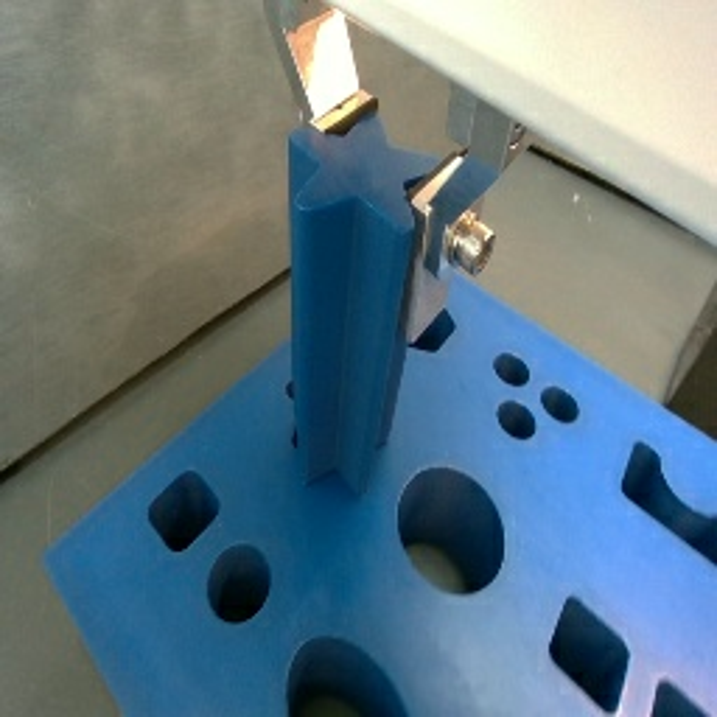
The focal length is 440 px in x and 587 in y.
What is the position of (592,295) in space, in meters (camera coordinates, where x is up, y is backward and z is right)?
(0.041, -0.357, 0.199)

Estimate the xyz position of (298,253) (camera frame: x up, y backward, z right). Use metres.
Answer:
(0.021, -0.116, -0.014)

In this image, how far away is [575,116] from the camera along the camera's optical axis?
0.218 feet

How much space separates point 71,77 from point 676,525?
1.189 ft

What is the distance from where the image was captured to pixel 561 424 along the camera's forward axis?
20.9 cm

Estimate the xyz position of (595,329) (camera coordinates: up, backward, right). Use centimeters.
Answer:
(1.9, -33.3, 18.7)

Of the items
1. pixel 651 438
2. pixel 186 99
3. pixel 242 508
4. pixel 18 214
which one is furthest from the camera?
pixel 186 99

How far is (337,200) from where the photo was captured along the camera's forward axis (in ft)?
0.362

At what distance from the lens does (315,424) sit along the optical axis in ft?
0.519

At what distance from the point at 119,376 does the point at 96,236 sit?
0.063 metres

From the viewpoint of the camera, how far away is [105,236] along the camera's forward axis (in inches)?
10.22

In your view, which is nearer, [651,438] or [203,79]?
[651,438]

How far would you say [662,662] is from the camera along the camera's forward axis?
0.496 ft

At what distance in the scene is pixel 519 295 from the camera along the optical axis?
35.0 cm

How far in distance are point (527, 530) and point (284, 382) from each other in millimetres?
118

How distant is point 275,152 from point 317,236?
248 mm

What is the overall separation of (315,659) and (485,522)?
0.083 metres

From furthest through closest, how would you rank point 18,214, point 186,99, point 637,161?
1. point 186,99
2. point 18,214
3. point 637,161

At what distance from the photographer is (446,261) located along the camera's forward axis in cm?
11.6

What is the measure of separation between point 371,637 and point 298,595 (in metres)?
0.028

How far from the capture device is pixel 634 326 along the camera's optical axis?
339mm

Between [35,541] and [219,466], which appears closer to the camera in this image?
[219,466]
